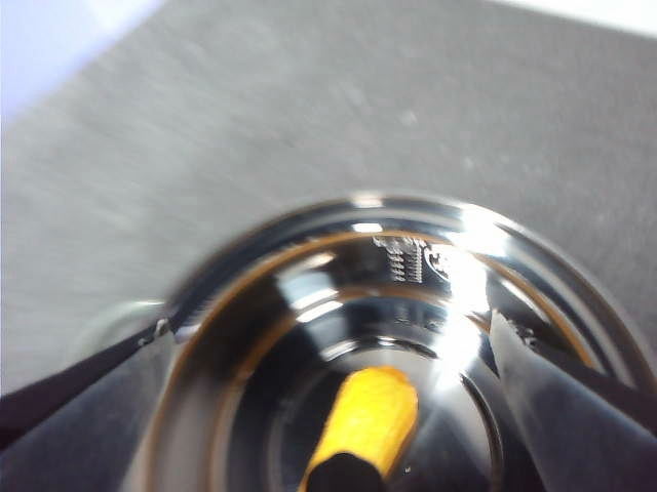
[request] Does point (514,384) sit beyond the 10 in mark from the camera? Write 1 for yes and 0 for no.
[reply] 0
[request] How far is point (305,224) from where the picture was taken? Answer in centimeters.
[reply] Around 25 cm.
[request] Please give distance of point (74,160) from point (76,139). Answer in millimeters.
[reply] The distance is about 33 mm.
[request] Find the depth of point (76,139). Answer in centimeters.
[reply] The camera is 53 cm from point (76,139).
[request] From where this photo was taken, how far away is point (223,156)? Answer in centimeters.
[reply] About 47 cm.
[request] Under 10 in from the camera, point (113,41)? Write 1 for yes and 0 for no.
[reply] 0
